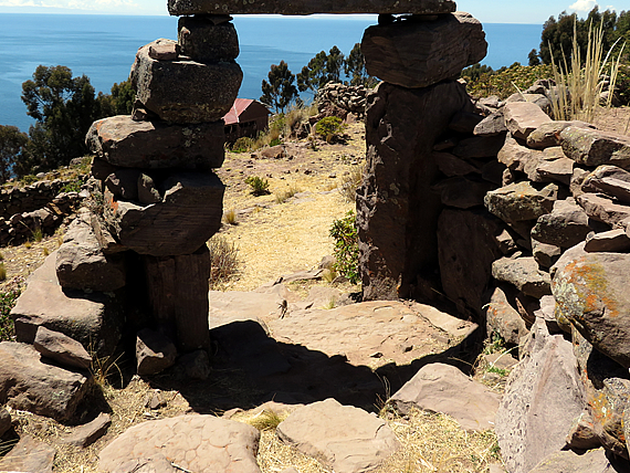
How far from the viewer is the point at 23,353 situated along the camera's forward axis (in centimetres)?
452

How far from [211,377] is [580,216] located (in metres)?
3.71

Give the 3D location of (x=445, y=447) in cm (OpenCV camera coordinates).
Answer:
(91, 146, 374)

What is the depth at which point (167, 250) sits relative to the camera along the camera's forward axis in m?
4.92

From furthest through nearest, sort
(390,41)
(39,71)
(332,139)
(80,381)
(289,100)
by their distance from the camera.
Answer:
1. (289,100)
2. (39,71)
3. (332,139)
4. (390,41)
5. (80,381)

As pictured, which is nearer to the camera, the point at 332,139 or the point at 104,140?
the point at 104,140

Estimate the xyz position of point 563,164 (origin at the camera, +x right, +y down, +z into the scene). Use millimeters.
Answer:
(2190, -646, 4580)

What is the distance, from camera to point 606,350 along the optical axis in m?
2.75

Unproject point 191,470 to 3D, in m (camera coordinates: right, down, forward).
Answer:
(-0.82, 1.54, 3.50)

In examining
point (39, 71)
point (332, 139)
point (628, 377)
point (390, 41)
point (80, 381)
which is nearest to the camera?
point (628, 377)

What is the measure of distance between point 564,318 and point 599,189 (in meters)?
1.12

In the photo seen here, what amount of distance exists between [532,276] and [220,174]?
35.9 feet

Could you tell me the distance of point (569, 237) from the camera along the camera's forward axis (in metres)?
4.12

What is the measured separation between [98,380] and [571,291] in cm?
402

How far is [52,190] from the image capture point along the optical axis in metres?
14.5

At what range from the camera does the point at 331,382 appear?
536 centimetres

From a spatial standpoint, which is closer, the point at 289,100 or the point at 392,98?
the point at 392,98

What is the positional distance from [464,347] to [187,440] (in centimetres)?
320

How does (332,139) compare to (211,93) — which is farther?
(332,139)

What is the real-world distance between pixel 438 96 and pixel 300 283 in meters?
3.85

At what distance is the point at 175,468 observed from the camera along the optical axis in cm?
346

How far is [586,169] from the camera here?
431 cm

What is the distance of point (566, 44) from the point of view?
2138 cm
